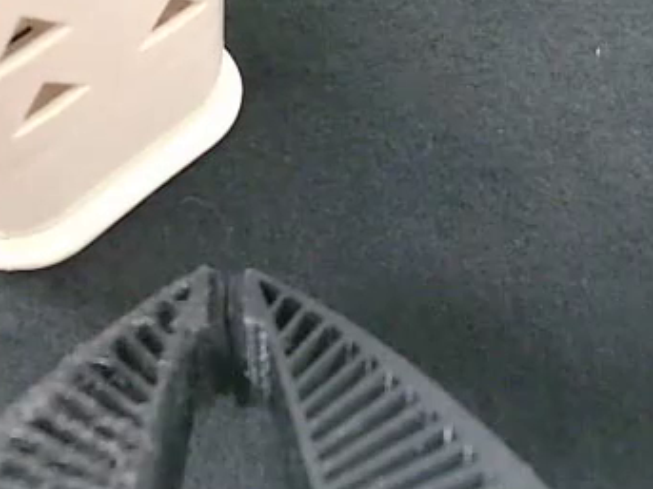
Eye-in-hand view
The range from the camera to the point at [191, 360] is 12 cm.
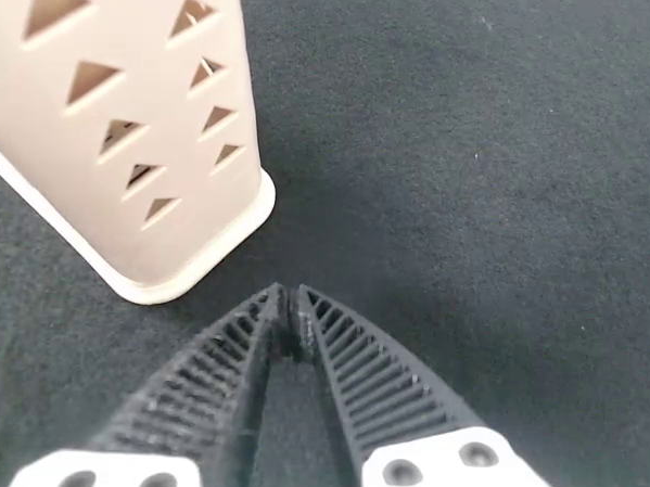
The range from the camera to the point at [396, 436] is 9 cm.
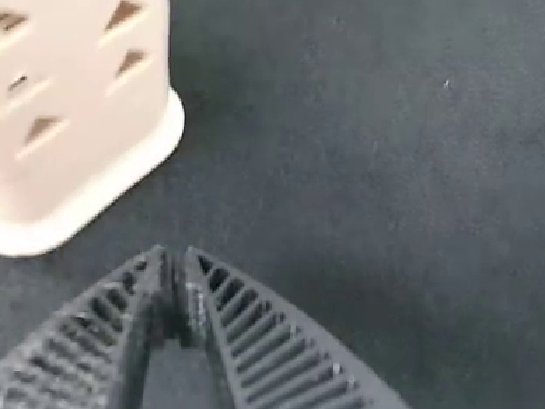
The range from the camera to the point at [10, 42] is 11 cm.
